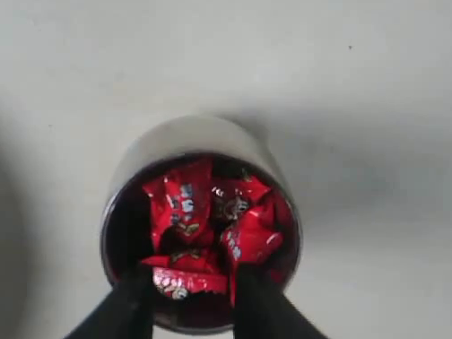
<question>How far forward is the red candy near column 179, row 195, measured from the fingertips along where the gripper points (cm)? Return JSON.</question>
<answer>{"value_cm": 3.5}</answer>
